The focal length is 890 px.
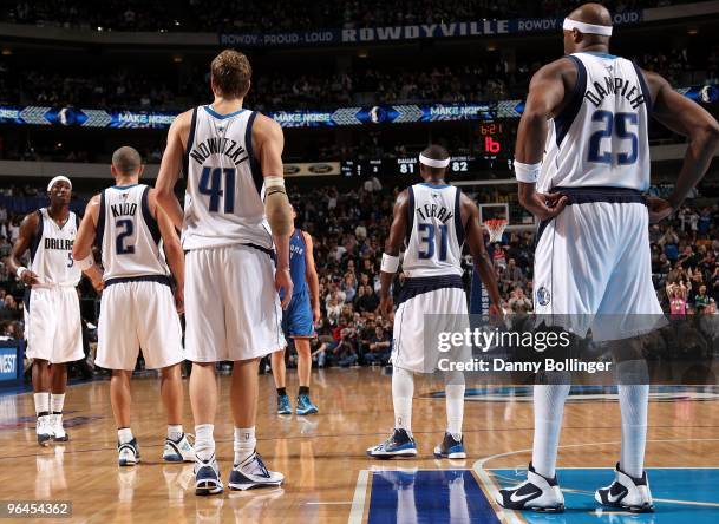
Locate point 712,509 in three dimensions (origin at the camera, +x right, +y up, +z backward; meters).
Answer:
(1.61, -1.13, -4.06)

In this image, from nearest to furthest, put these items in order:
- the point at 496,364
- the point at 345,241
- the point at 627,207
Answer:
the point at 627,207
the point at 496,364
the point at 345,241

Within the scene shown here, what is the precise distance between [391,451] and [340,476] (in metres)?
0.81

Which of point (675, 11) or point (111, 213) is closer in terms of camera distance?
point (111, 213)

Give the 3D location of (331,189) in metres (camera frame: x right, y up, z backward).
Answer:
(-1.02, 2.61, -31.97)

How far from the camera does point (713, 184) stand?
101 ft

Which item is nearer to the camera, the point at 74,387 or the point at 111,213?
the point at 111,213

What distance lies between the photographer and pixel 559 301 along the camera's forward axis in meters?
4.02

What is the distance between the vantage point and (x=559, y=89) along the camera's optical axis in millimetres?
3999

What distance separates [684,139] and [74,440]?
92.6 ft

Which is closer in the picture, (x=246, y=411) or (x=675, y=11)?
(x=246, y=411)

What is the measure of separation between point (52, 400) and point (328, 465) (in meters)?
3.00

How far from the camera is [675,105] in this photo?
4.28 m

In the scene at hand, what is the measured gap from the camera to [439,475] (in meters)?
5.28

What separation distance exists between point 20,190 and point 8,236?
5.15 metres

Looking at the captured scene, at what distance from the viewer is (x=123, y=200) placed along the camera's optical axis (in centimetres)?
622

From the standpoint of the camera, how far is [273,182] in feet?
15.4

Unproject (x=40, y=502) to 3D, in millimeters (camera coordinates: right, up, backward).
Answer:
(-1646, -1240, -4593)

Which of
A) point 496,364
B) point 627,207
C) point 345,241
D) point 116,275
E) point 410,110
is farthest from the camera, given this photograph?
point 410,110

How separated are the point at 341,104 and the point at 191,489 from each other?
29579 mm

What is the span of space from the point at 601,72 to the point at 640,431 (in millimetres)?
1666

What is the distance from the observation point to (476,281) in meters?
17.4

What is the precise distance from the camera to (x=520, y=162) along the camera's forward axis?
13.2 ft
